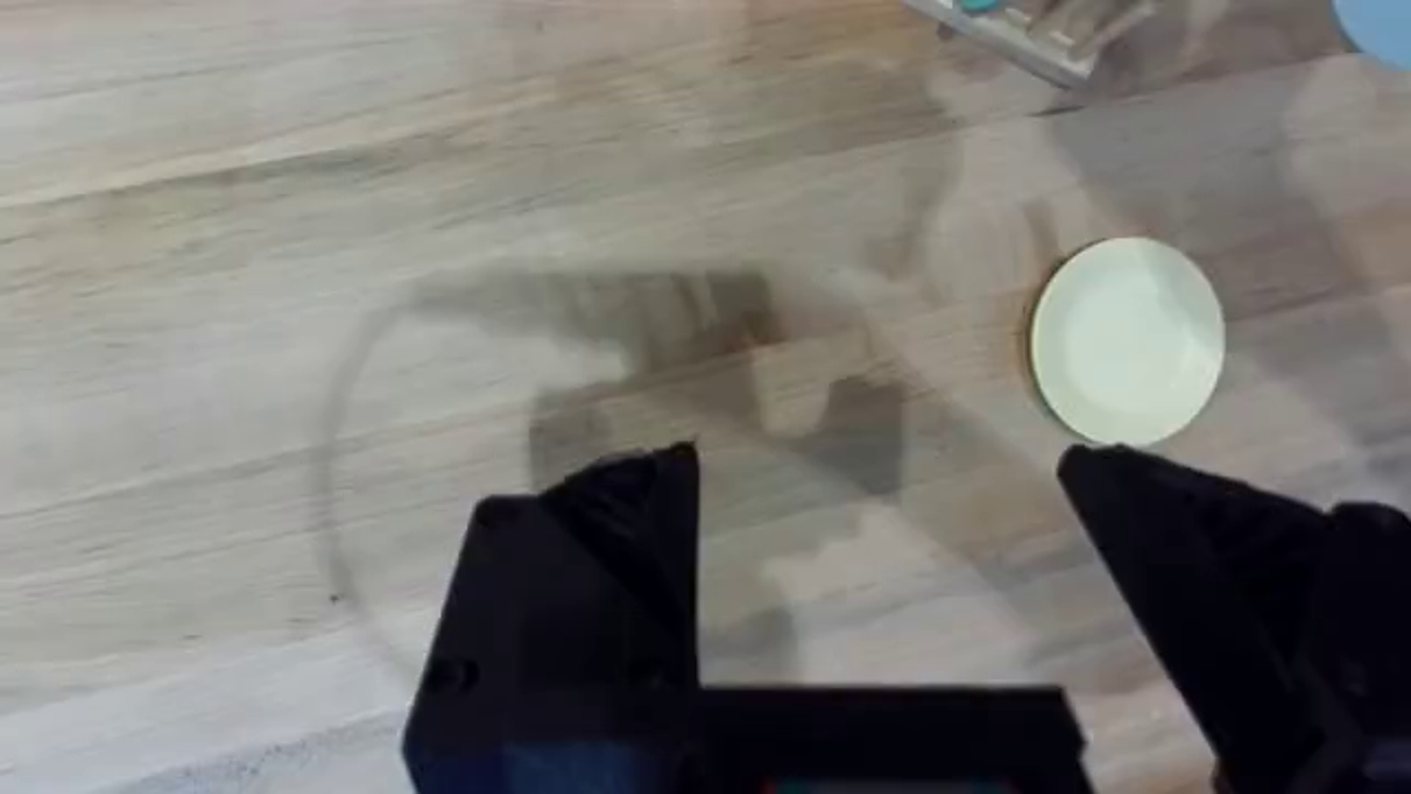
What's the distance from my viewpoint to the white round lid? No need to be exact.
The depth at the white round lid is 17 inches.

